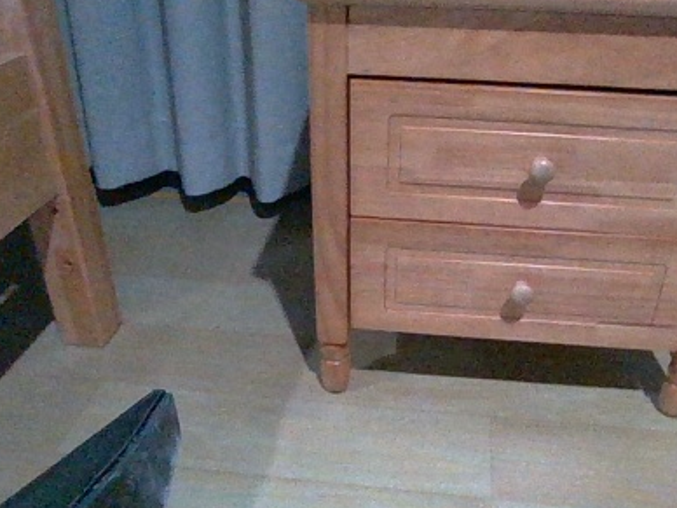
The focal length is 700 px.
Need depth of the spot at (266, 487) from the camera. (Unit: centimeters)
Answer:
roughly 72.0 centimeters
Farther one, the spot at (220, 86) or the spot at (360, 425)?
Answer:
the spot at (220, 86)
Estimate how far from the lens the spot at (564, 157) is. (Unit: centimeters)
Answer:
roughly 63.6 centimeters
is the spot at (510, 496) further away than 30 centimeters from cam
Yes or no?
Answer:
yes
Using depth, how far is the spot at (220, 86) from the spot at (266, 487) in centimeters?
Answer:
roughly 67.2 centimeters
Estimate depth: the spot at (150, 21). (Unit: centimeters)
Answer:
roughly 111.0 centimeters
Tell me the distance from the viewpoint to the spot at (285, 466). (Unit: centimeters)
Answer:
roughly 74.3 centimeters
